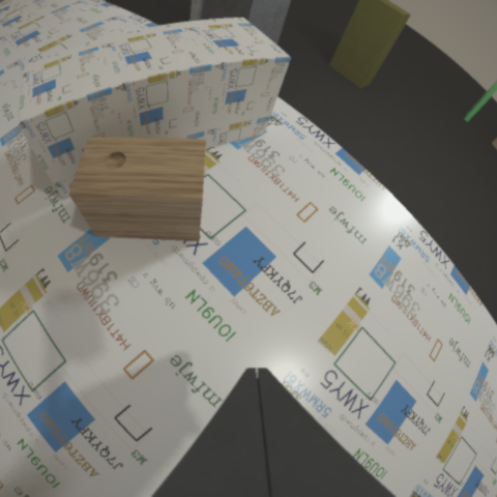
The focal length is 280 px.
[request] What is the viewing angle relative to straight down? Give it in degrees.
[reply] 25°
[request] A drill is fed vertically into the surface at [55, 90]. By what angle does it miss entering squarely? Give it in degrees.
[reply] 0°
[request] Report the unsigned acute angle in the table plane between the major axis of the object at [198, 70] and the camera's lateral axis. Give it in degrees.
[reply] 28°
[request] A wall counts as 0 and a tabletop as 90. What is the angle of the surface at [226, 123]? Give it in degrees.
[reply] 0°
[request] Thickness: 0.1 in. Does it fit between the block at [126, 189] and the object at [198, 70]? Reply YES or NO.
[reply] YES
